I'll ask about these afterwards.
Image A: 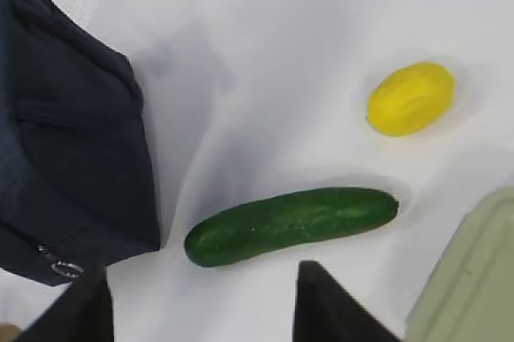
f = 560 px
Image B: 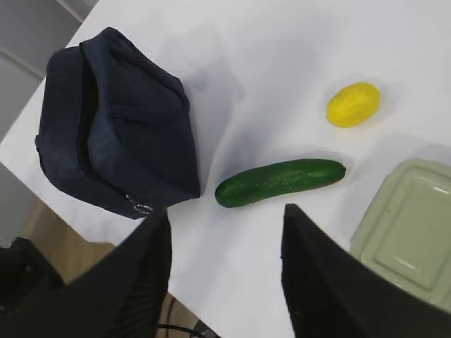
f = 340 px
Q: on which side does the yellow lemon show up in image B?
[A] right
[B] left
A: A
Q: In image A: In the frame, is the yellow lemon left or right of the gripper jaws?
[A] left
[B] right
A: B
